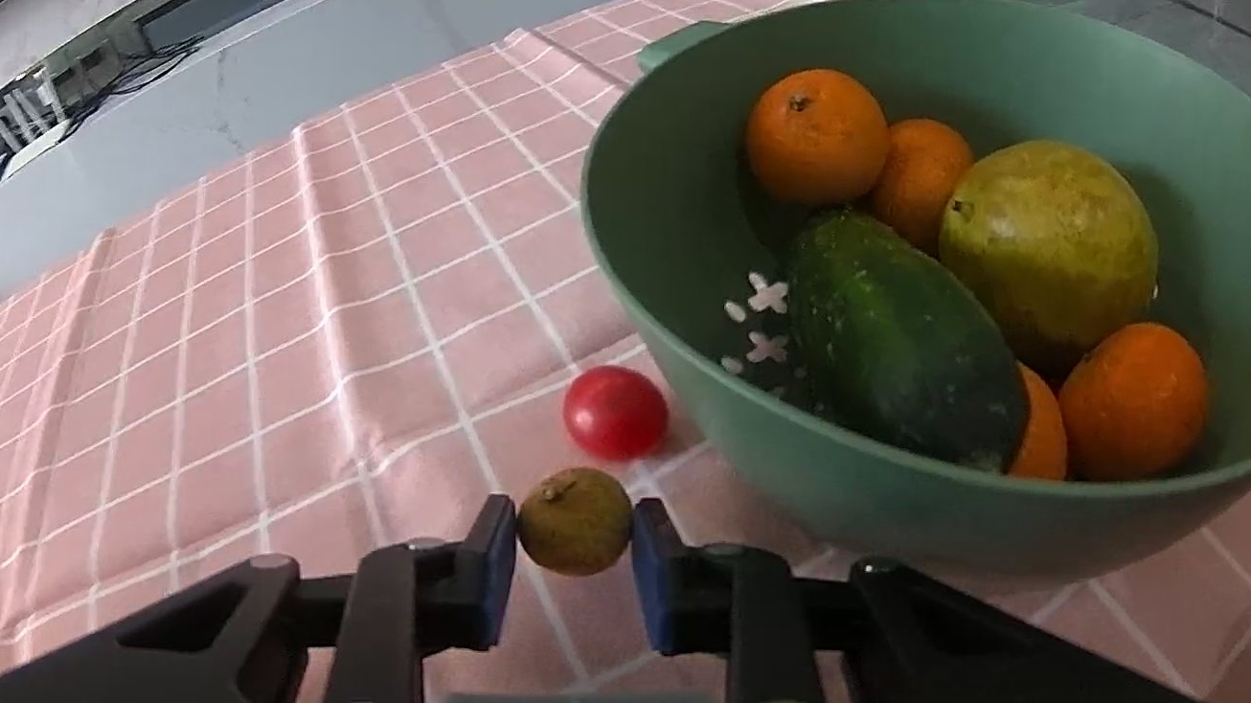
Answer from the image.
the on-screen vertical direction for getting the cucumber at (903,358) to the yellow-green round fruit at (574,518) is down
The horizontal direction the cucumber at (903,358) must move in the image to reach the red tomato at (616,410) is left.
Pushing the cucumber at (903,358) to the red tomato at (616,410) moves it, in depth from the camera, farther
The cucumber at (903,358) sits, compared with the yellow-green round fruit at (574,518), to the right in the photo.
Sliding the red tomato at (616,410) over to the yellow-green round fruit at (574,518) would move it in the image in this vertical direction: down.
